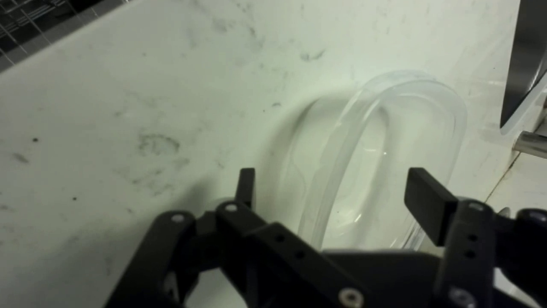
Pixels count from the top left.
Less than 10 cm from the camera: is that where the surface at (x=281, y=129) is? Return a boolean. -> false
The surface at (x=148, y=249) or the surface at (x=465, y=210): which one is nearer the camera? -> surface at (x=148, y=249)
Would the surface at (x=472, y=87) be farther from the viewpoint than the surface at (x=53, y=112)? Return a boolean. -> true
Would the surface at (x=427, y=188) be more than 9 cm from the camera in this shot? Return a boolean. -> true
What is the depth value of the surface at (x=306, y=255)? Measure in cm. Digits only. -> 8.6
